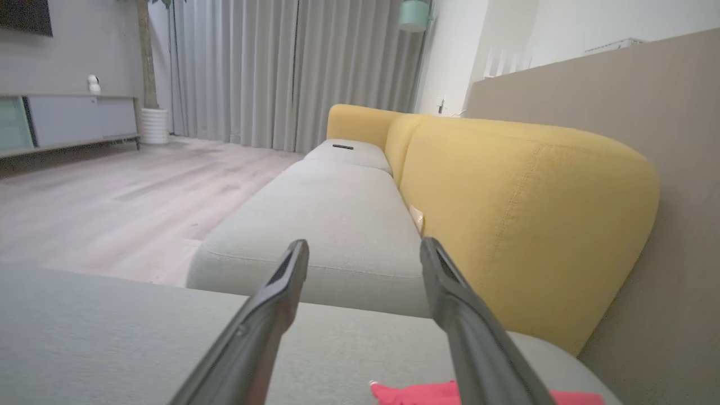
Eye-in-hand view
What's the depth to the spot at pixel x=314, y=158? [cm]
It's 158.9cm away.
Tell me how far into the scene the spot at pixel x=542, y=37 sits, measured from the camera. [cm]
It's 136.4cm away.
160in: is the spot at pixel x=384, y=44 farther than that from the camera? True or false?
False.
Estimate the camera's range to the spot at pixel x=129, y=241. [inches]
45.4in.
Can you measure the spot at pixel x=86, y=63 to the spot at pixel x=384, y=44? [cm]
It comes to 288.7cm.
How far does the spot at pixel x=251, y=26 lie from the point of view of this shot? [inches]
Depth: 123.1in.
